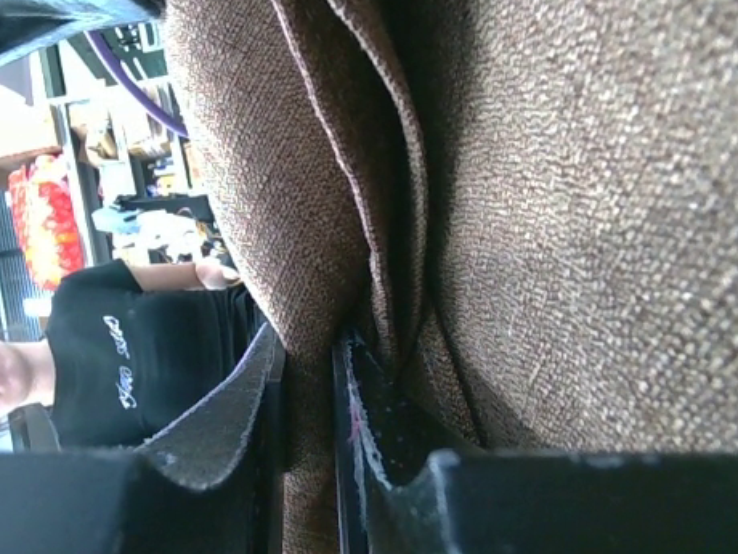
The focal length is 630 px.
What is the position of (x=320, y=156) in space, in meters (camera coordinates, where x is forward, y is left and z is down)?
(0.121, 0.010, -0.023)

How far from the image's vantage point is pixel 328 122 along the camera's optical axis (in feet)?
0.38

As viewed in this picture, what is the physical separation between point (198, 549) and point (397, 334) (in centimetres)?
8.7

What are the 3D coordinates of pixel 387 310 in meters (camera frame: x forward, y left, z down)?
(0.127, -0.003, 0.007)

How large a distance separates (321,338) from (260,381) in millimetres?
24

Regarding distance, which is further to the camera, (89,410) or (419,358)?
(89,410)

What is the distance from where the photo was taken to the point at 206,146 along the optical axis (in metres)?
0.12

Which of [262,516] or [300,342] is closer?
[262,516]

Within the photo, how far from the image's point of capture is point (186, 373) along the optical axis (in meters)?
1.04

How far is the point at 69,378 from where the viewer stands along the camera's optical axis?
1.03 m

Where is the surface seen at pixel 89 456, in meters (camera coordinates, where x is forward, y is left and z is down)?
(0.034, 0.016, 0.010)

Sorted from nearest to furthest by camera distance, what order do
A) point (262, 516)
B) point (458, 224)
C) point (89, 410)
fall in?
1. point (262, 516)
2. point (458, 224)
3. point (89, 410)

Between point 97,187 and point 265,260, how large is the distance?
12.410ft

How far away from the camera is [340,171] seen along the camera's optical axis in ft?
0.40

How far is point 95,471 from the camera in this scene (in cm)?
3.4

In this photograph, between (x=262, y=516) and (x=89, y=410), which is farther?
(x=89, y=410)

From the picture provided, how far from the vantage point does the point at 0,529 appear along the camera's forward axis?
31mm

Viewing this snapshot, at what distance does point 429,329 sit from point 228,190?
5.0cm

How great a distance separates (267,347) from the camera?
126 mm

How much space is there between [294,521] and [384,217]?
64 mm

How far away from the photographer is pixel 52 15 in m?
0.14

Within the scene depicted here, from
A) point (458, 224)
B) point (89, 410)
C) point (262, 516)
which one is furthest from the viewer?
point (89, 410)

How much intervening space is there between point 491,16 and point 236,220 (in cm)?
6.1
